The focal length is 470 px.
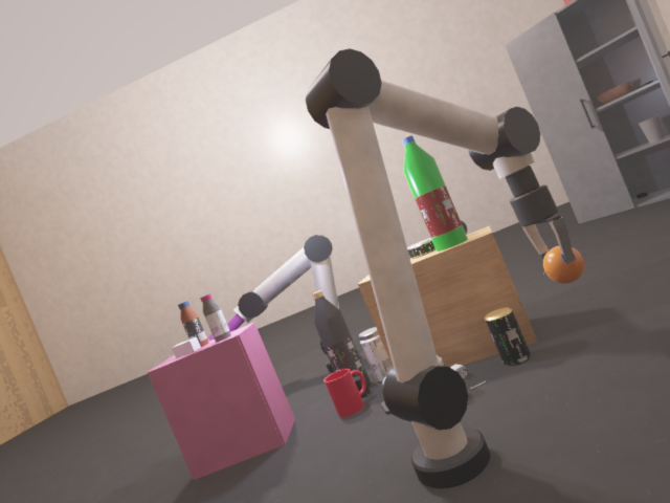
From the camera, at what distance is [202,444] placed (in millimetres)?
1200

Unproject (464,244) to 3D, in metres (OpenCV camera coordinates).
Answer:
(0.327, -0.017, 1.176)

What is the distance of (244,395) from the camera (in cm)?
118.7

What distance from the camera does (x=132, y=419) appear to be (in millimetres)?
2390

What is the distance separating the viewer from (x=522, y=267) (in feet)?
6.853

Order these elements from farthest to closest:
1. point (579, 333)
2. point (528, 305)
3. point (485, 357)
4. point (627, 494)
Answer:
point (528, 305)
point (485, 357)
point (579, 333)
point (627, 494)

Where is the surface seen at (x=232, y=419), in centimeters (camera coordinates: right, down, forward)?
(-26.1, 43.0, 119.2)

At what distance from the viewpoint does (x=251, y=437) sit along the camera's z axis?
1190 mm

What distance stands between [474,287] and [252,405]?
63.9cm

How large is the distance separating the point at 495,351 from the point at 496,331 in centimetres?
13.6

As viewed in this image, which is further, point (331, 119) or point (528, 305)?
point (528, 305)

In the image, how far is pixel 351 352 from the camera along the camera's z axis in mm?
1347

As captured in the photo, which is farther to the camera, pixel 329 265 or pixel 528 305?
pixel 329 265

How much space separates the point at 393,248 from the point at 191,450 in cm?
82.7

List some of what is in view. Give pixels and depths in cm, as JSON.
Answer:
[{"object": "can", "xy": [508, 336], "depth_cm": 106.7}, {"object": "box", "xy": [185, 347], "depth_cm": 124.0}, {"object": "bottle", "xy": [215, 319], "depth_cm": 121.7}]

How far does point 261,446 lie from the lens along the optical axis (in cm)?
118.9

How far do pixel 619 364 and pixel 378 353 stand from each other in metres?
0.615

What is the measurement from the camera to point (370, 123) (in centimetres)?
78.3
